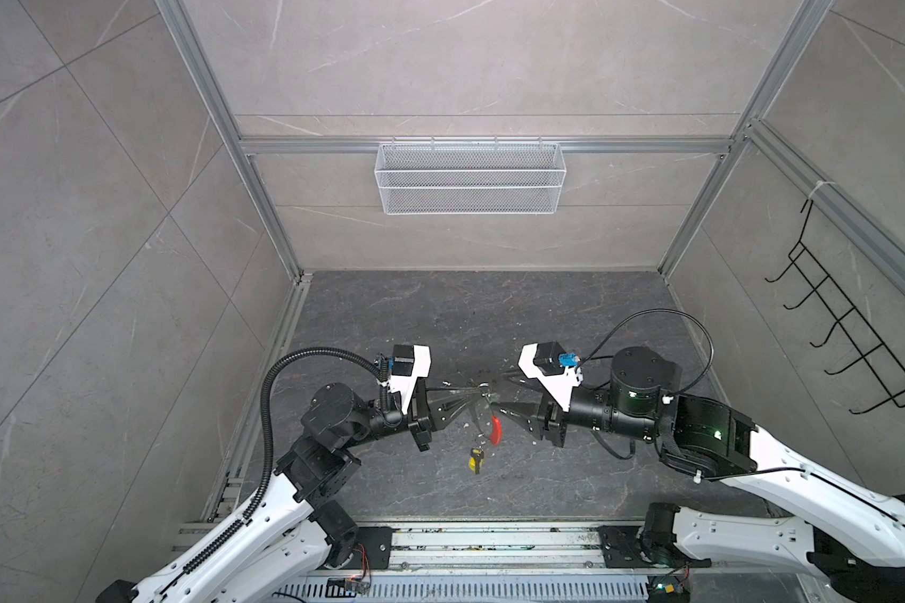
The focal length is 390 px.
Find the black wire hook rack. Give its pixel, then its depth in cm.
(826, 290), 73.4 cm
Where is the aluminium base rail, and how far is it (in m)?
(417, 546), 0.764 m
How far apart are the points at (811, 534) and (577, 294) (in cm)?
76.1
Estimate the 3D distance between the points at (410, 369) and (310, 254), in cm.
87.9
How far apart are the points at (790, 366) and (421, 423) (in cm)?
80.6
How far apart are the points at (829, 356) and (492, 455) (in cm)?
67.8
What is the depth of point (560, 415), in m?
0.471
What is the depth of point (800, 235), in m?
0.769
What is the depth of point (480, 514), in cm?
79.2
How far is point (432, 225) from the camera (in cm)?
114.3
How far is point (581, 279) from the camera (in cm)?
120.7
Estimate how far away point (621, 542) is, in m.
0.752
